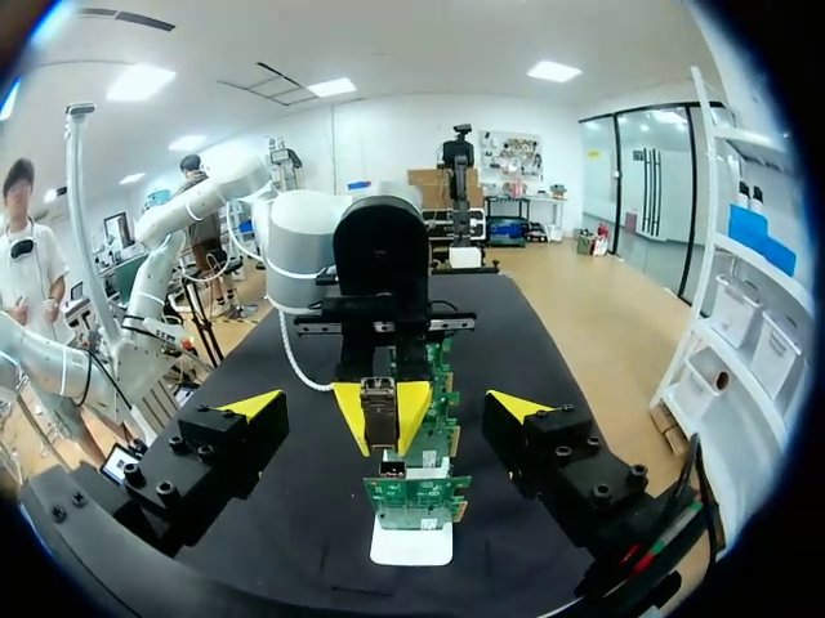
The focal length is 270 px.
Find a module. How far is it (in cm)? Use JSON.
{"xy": [379, 402], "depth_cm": 10.8}
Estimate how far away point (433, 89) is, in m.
3.185
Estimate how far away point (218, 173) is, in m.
0.529
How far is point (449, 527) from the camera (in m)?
0.194
